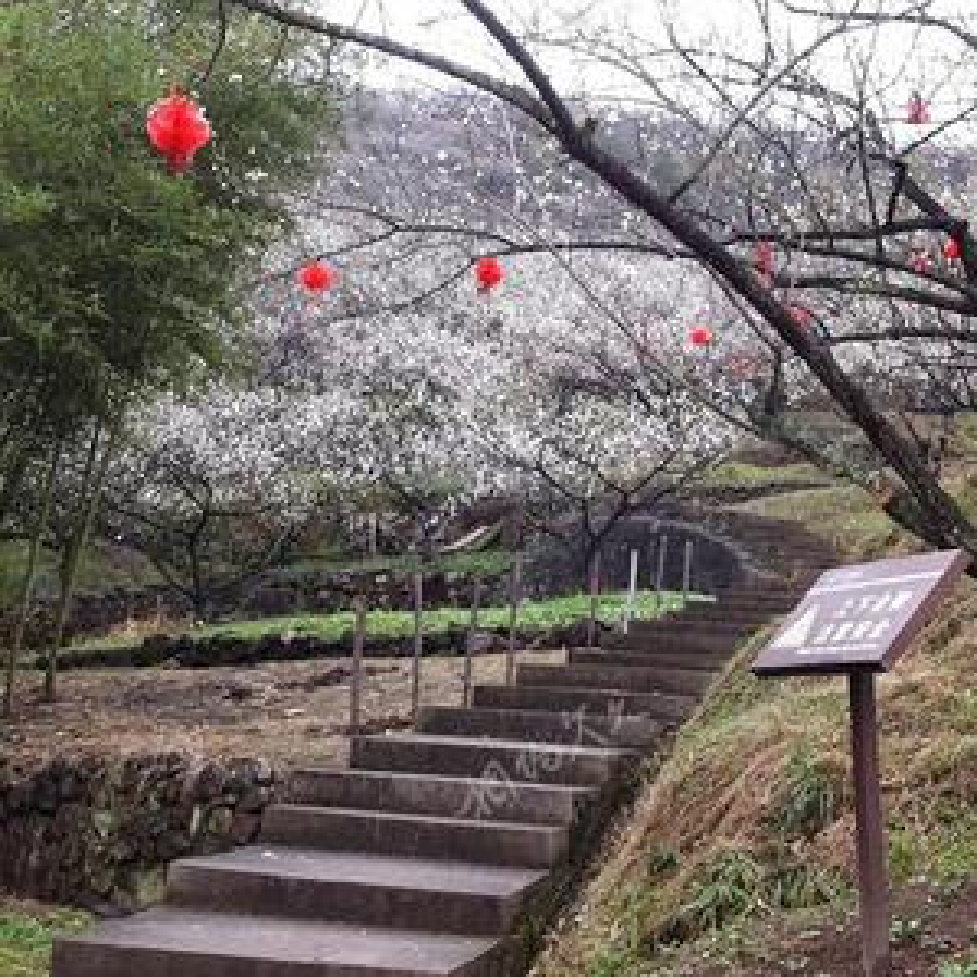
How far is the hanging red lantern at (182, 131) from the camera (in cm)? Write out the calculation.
Edge pixels: (152, 104), (200, 152)
Actual size ≈ 19.4 cm
Size in pixels = sqrt((200 - 152)^2 + (152 - 104)^2) = 68 px
Focal length ≈ 1520 px
Distance = focal length * actual size / size in pixels = 1520 * 19.4 / 68 = 433.6 cm
